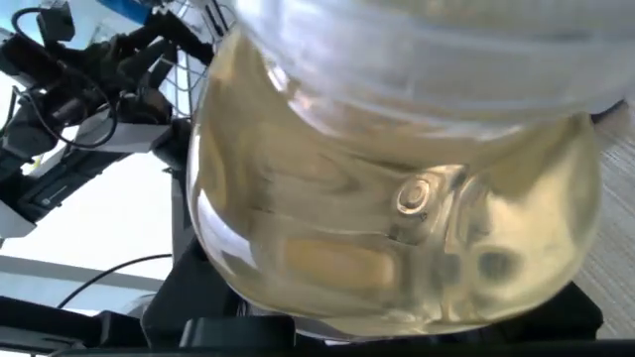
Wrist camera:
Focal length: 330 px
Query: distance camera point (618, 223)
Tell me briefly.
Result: Relative to the camera, point (618, 223) sits at a depth of 25 centimetres.
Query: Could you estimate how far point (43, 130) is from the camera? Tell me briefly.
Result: From the viewpoint of this photo, point (43, 130) is 49 centimetres away.
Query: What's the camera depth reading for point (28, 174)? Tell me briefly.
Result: Along the camera's viewing axis, point (28, 174) is 53 centimetres out.
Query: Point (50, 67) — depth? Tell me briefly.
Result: From the viewpoint of this photo, point (50, 67) is 46 centimetres away.
